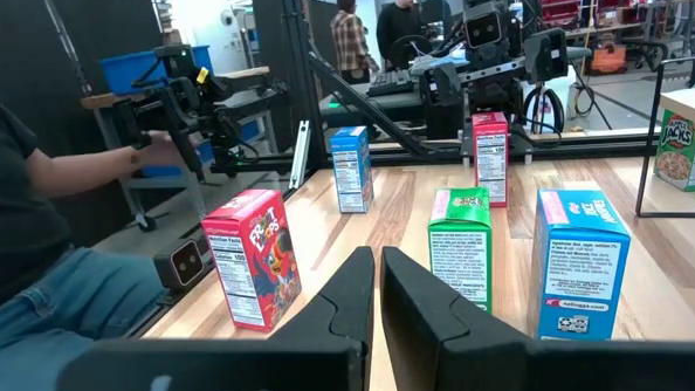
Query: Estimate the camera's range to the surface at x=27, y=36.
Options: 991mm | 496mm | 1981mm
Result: 1981mm
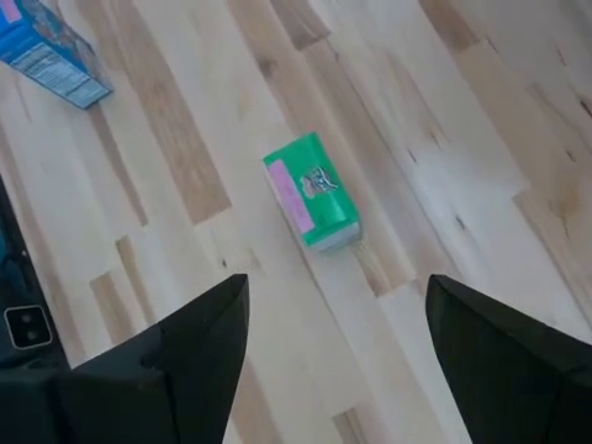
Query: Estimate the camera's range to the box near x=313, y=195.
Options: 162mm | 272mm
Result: 272mm
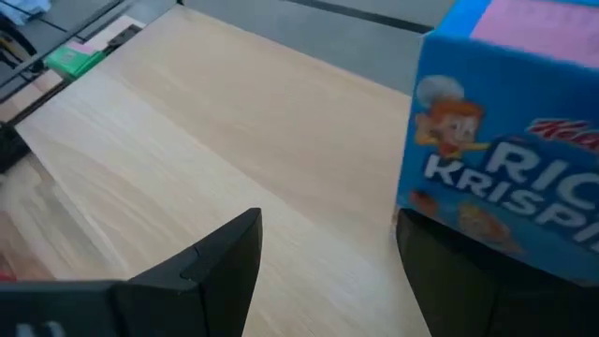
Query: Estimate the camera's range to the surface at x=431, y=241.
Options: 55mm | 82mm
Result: 82mm
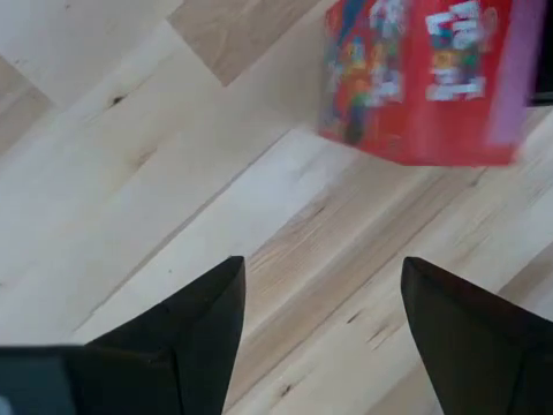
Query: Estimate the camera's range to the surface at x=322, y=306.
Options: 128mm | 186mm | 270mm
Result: 270mm
